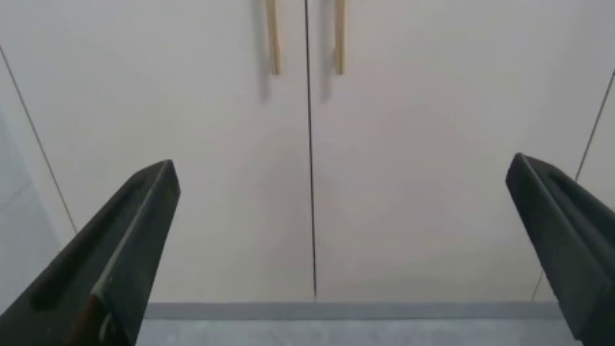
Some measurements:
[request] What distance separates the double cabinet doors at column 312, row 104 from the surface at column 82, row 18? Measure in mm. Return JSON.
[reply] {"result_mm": 313}
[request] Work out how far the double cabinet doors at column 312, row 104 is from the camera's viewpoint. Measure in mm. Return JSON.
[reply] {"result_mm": 621}
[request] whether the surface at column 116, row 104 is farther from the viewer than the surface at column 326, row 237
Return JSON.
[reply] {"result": false}
